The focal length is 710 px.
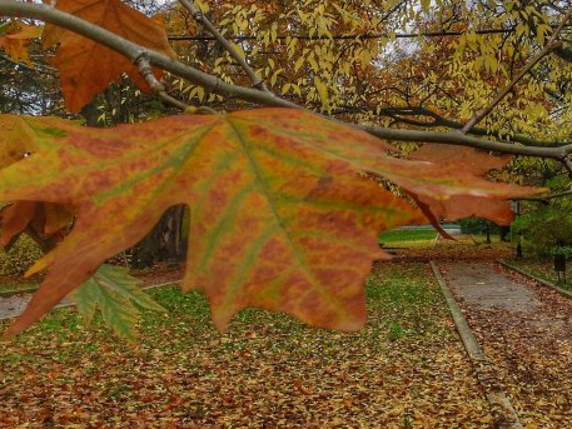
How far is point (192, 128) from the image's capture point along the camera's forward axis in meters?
0.54

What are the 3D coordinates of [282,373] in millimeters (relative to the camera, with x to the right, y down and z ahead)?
(-29, 1883, 8653)

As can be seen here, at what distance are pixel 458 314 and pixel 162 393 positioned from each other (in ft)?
18.3

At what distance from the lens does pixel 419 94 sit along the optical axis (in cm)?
957

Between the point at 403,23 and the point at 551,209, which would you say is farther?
the point at 551,209

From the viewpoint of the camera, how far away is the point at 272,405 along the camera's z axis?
24.5 feet

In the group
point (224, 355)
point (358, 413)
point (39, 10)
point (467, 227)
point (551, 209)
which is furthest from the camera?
point (467, 227)

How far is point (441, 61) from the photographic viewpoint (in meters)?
10.6

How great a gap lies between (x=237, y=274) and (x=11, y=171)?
164 mm

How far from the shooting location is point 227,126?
0.54 metres

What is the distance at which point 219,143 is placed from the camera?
20.8 inches

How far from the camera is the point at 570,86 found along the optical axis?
9.61 metres

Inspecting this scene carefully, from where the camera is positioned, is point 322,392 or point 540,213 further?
point 540,213

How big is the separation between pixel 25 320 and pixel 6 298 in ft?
52.9

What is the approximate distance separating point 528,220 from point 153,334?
12463 millimetres

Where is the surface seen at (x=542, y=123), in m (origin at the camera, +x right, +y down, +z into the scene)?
(4.09, -1.45, 10.94)

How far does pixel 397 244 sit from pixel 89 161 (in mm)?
30941

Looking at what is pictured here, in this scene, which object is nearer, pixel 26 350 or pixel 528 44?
pixel 528 44

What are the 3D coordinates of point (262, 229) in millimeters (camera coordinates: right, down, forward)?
(-15, 10, 470)

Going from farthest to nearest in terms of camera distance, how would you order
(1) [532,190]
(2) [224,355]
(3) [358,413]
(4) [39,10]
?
(2) [224,355], (3) [358,413], (4) [39,10], (1) [532,190]

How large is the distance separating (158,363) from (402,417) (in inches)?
135

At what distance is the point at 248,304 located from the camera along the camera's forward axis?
17.7 inches

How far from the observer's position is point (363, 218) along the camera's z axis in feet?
1.55
